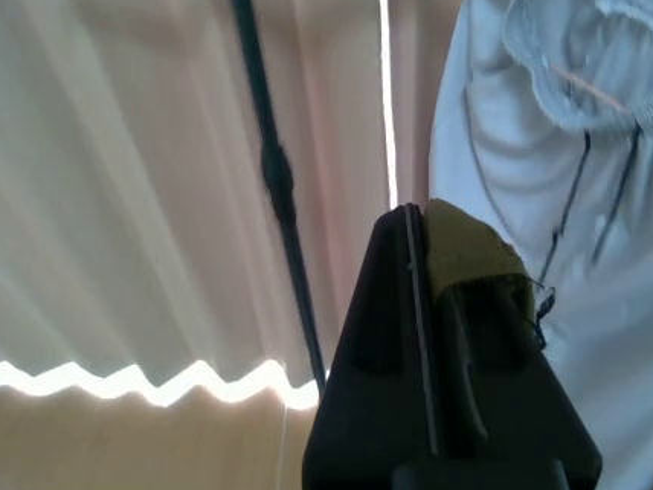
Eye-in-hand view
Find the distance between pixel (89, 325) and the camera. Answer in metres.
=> about 1.105 metres
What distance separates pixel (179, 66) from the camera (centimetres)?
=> about 63.0 centimetres
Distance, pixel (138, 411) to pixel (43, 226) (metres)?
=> about 0.566 metres
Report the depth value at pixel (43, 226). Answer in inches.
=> about 34.7 inches
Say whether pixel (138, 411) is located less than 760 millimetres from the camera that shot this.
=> no
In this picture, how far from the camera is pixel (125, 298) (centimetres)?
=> about 102.5 centimetres
